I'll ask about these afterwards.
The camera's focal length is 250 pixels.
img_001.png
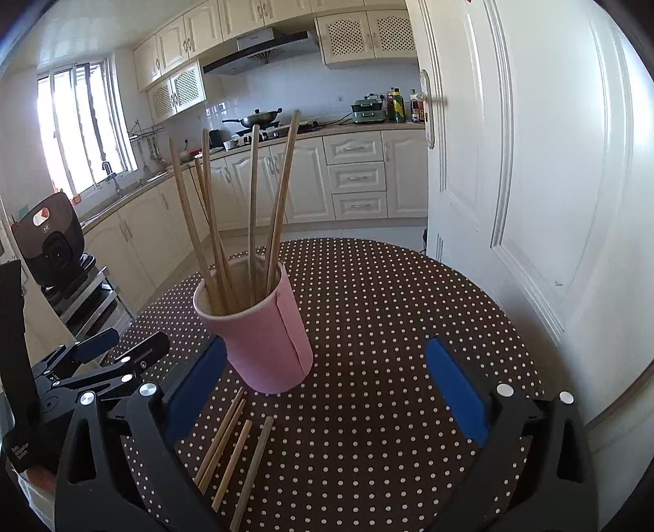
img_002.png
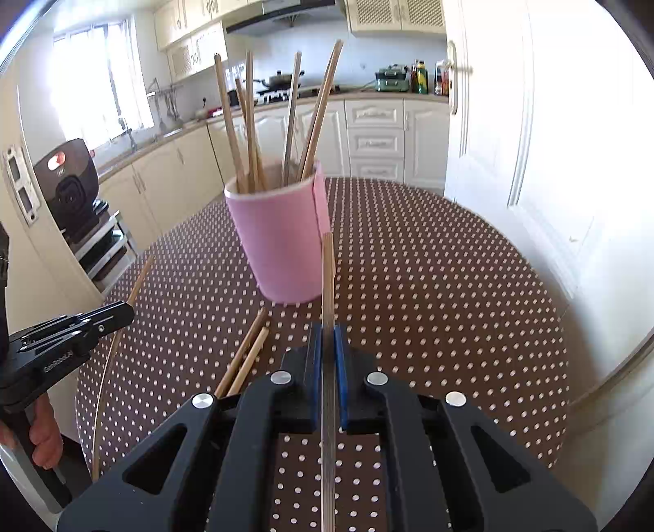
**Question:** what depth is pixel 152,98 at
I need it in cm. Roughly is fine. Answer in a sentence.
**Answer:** It's 148 cm away.

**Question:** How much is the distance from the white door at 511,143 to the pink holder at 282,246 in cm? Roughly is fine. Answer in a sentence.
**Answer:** I get 46 cm.

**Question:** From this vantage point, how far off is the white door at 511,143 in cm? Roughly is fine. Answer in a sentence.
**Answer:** I'd say 33 cm.

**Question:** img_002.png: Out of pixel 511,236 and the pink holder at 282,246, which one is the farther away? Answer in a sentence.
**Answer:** Pixel 511,236 lies farther out.

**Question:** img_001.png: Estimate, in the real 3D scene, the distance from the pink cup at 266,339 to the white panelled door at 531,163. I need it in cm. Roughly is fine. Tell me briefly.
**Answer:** approx 40 cm

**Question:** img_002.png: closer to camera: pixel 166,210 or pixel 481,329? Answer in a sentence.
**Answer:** Pixel 481,329 is closest.

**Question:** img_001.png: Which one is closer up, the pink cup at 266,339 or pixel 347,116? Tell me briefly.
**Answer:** The pink cup at 266,339.

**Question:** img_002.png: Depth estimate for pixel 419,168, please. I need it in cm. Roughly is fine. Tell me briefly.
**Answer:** Roughly 157 cm from the viewpoint.

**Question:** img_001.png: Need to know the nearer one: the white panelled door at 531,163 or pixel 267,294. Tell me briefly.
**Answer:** Pixel 267,294, I think.

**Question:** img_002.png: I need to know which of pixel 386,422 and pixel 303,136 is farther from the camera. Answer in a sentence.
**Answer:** Pixel 303,136 is further away.

